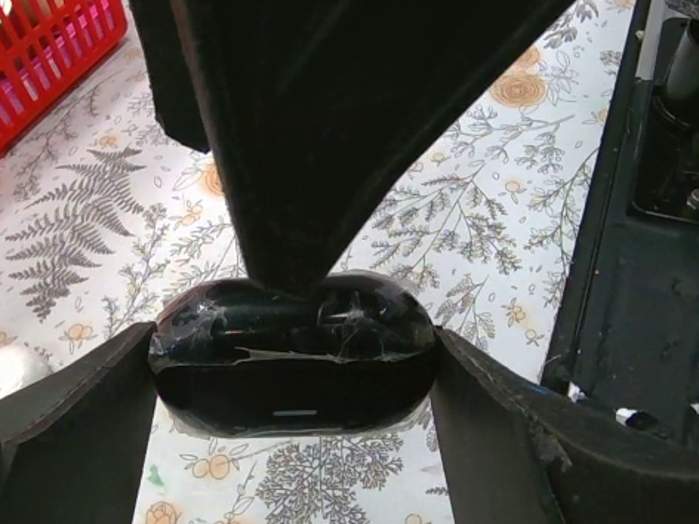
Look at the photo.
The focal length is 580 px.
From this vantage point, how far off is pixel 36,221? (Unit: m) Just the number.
0.413
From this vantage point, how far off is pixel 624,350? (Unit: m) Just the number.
0.319
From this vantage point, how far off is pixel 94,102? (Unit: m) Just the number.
0.487
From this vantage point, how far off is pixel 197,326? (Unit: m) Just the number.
0.123
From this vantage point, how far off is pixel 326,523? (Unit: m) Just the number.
0.278
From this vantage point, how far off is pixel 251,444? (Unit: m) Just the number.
0.303
